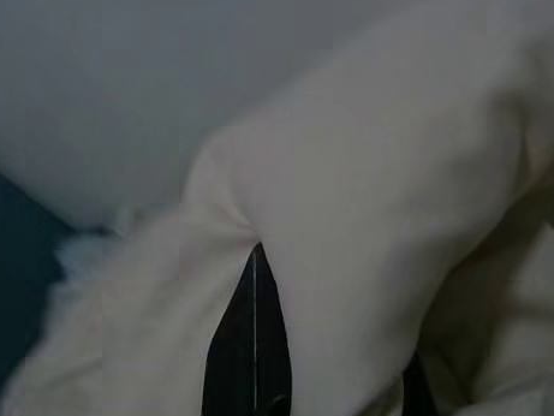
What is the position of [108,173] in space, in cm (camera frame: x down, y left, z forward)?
(-7.0, 34.4, 98.6)

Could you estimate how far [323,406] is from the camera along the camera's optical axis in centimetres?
6.6

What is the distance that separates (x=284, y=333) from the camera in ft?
0.24

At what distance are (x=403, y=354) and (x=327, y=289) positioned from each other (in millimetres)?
13

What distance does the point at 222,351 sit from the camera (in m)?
0.07

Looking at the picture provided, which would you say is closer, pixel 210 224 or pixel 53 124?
pixel 210 224

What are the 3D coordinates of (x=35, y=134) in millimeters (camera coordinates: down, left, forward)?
(-147, 480, 945)

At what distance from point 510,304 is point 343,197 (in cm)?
4.0

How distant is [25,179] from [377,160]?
1.10 meters

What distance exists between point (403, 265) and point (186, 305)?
0.07m

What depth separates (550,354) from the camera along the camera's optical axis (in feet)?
0.29

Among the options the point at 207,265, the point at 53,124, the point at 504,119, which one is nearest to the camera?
the point at 504,119

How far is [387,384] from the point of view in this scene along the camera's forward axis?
0.07 m

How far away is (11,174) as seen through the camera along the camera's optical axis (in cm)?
102.0

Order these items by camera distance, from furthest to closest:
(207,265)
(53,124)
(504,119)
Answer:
(53,124) → (207,265) → (504,119)

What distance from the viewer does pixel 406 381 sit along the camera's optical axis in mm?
66

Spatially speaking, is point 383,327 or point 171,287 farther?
point 171,287

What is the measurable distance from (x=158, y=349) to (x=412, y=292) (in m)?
0.08

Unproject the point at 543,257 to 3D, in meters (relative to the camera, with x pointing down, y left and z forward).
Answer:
(0.009, -0.051, 0.096)

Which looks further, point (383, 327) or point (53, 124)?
point (53, 124)

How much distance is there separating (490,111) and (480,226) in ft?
0.07

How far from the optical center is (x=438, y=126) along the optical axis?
85 mm

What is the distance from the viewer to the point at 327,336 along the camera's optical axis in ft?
0.23
